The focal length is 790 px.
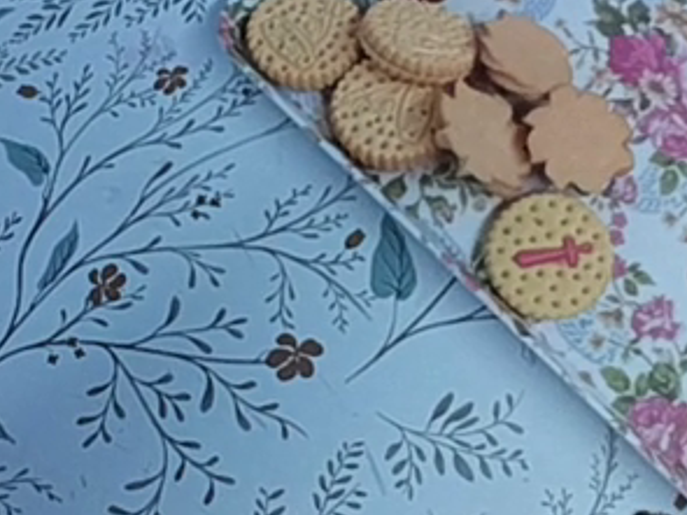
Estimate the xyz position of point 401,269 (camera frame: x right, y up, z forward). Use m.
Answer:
(0.021, -0.004, 0.292)

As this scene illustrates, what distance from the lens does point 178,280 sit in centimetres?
29.0

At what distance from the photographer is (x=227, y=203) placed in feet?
0.98

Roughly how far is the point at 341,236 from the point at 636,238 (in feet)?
0.37

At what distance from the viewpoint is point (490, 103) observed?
0.950ft

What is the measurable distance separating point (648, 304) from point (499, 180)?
74mm

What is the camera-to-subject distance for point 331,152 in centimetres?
29.7

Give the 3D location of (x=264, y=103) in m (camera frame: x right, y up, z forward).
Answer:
(-0.032, 0.062, 0.314)

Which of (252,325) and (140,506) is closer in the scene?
(140,506)

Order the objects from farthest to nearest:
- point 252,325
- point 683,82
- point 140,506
1. point 683,82
2. point 252,325
3. point 140,506

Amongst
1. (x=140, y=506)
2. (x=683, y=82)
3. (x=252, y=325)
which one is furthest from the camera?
(x=683, y=82)

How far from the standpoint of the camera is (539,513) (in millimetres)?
263

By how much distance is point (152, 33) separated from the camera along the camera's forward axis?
1.065 feet

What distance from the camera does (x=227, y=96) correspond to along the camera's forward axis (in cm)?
31.5

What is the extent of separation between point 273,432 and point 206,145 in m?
0.12

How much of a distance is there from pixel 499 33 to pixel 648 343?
0.429 feet

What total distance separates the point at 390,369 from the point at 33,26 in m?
0.21

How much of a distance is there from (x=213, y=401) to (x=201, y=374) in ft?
0.04

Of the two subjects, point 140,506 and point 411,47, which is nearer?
point 140,506

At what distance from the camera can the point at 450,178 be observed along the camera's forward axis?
0.981 ft

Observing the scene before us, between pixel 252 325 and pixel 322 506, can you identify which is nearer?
pixel 322 506

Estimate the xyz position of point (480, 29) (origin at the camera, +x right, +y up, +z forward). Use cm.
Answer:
(5.5, 8.8, 29.9)

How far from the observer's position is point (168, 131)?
1.015 ft
